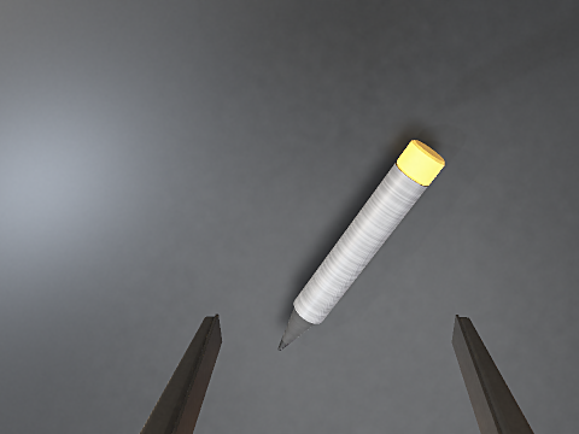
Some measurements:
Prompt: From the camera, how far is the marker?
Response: 18.9 cm

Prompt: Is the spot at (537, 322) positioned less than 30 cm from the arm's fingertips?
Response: yes

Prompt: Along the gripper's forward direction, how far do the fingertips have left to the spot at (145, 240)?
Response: 8.8 cm

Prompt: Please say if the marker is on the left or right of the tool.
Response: right

